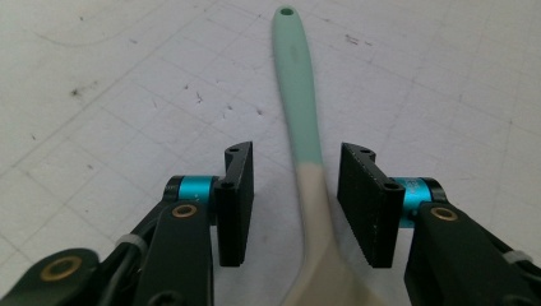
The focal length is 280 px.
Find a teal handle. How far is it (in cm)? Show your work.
Location: (291, 54)
Edge pixels: (279, 88), (313, 83)
Size in the image = √((313 - 279)² + (88 - 83)²) = 34 px
True size ≈ 1.7 cm
Distance = focal length · true size / size in the image = 280 · 1.7 / 34 = 14.0 cm
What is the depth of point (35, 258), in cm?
9.6
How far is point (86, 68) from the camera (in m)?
0.14
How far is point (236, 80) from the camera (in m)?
0.14
